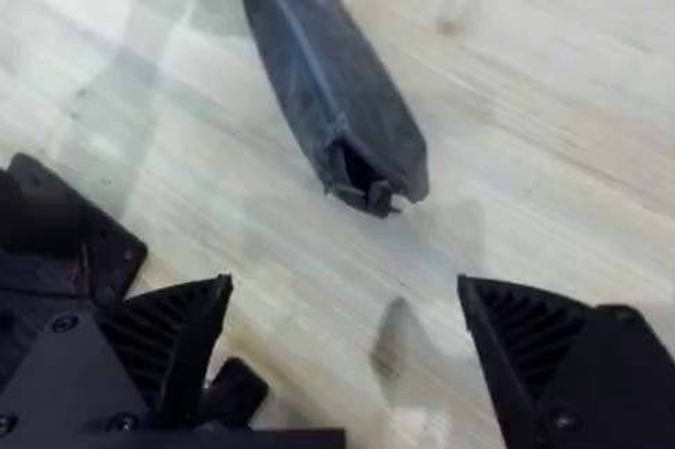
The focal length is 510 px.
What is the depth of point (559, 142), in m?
0.363
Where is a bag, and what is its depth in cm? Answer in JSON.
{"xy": [340, 97], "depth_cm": 33.1}
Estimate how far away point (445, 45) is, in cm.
39.5
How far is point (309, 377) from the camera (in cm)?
41.7
